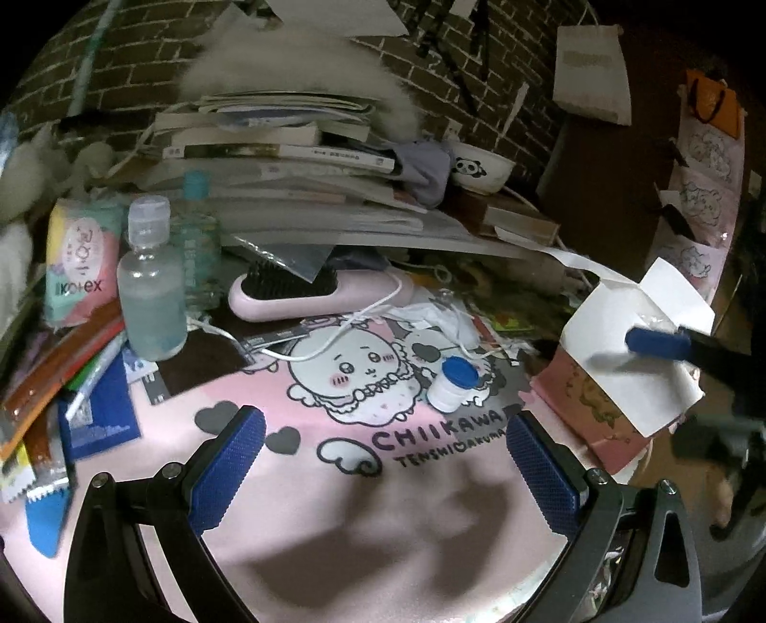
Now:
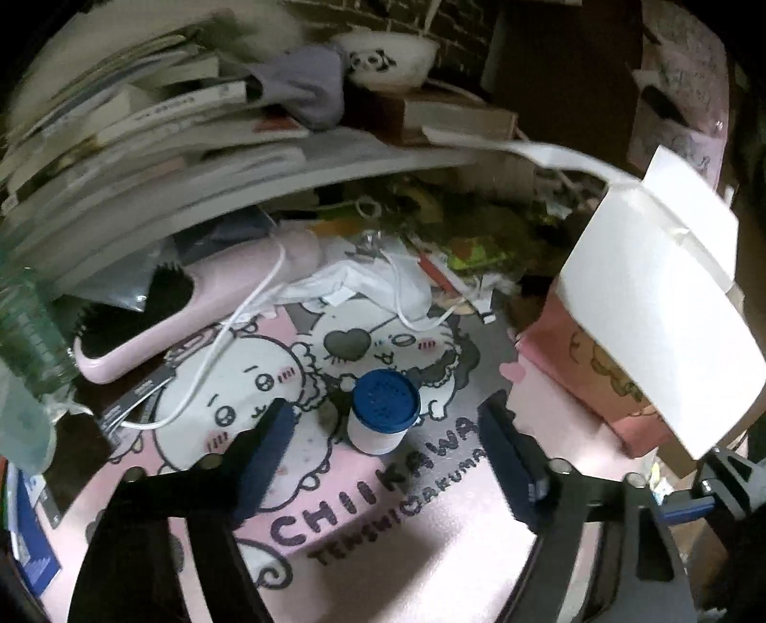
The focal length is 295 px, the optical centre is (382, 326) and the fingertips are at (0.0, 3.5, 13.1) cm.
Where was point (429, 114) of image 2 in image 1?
[501, 218]
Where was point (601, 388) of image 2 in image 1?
[584, 417]
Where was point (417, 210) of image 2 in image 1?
[475, 284]
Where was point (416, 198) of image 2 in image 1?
[475, 276]
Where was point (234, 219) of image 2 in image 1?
[362, 252]
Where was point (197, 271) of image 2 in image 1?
[340, 276]
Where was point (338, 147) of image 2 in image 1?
[439, 225]
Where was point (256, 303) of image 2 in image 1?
[372, 311]
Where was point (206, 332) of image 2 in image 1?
[331, 317]
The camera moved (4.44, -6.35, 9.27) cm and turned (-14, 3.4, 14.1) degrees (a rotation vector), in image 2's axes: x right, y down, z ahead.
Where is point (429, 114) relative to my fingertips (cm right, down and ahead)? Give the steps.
In image 1: (501, 218)
Lens distortion: too large to triangulate
Estimated depth ~ 20.8 cm
Right of the camera ~ 4.2 cm
Down from the camera ~ -18.6 cm
Offset = (right, down, depth) - fingertips = (4.2, -18.6, 20.8) - (0.0, 3.5, 13.1) = (4.2, -22.1, 7.7) cm
Would closing now pinch that exact spot? no
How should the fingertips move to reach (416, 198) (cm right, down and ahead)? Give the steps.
In image 1: (475, 276)
Lens distortion: too large to triangulate
Estimated depth ~ 32.0 cm
Right of the camera ~ 4.0 cm
Down from the camera ~ -15.0 cm
Offset = (right, down, depth) - fingertips = (4.0, -15.0, 32.0) - (0.0, 3.5, 13.1) = (4.0, -18.5, 18.9) cm
Would closing now pinch that exact spot? no
